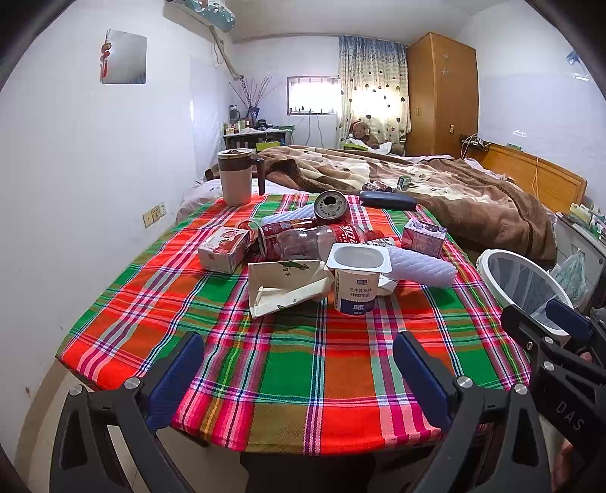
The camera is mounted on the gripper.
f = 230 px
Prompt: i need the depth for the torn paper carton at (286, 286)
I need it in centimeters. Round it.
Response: It's 26 cm away.

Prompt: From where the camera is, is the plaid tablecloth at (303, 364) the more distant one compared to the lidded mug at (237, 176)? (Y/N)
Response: N.

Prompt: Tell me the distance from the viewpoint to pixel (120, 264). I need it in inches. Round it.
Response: 40 in.

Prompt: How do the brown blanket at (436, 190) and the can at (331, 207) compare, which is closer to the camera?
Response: The can is the nearer one.

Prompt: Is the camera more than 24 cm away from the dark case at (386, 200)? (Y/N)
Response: Y.

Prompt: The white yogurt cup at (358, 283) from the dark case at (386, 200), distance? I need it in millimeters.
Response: Approximately 376 mm.

